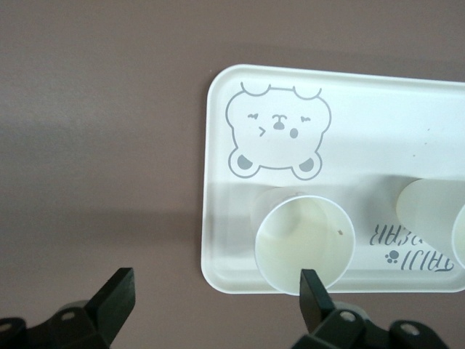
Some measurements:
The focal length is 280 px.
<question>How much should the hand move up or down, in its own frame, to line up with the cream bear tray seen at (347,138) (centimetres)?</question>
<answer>up 9.1cm</answer>
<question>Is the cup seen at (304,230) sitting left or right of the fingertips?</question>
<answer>right</answer>
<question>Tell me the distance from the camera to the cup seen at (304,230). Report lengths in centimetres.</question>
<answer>about 28.6cm</answer>
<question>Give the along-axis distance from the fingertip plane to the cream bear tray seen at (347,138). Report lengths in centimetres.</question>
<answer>about 12.4cm</answer>
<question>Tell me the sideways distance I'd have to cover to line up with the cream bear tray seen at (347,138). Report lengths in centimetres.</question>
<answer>right 12.2cm</answer>
